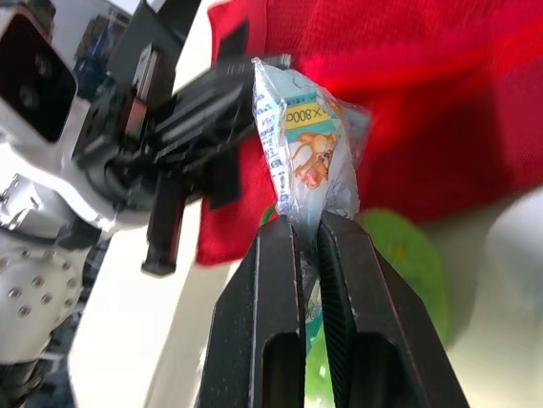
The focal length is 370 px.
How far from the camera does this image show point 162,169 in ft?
0.544

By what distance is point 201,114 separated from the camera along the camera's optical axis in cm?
14.3

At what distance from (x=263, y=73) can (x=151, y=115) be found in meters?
0.076

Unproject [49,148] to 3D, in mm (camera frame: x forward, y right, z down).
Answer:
(153, -93, -23)

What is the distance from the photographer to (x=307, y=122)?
9.5 cm

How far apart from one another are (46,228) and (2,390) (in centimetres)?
10.1

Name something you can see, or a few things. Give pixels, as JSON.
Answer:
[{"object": "clear printed packet", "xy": [303, 147]}]

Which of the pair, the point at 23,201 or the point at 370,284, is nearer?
the point at 370,284

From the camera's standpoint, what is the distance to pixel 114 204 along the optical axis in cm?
17.4

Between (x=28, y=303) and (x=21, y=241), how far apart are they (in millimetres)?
38

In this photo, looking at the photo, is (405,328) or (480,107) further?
(480,107)

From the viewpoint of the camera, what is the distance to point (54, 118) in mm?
151

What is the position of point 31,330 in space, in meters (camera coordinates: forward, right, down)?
(0.212, -0.140, 0.073)

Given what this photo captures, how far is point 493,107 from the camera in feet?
0.405

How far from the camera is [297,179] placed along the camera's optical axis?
92 mm

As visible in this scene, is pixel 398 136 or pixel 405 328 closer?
pixel 405 328

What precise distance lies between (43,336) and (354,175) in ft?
0.712

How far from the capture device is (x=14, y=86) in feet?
0.445
